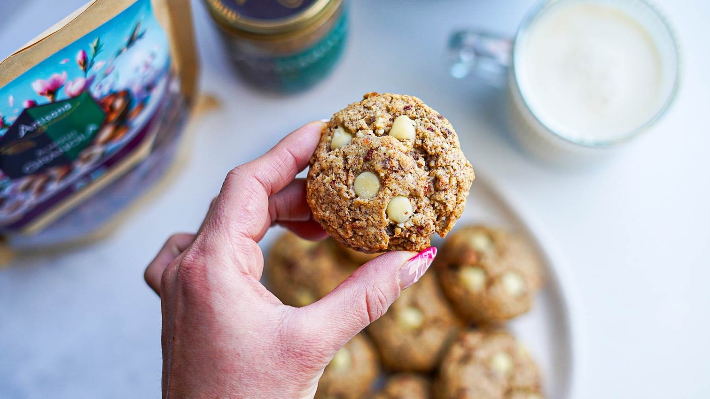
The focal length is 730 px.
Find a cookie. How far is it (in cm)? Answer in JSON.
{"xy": [387, 175], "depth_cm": 30.2}
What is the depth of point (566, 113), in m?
0.425
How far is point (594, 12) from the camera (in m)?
0.438
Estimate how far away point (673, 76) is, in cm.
42.2
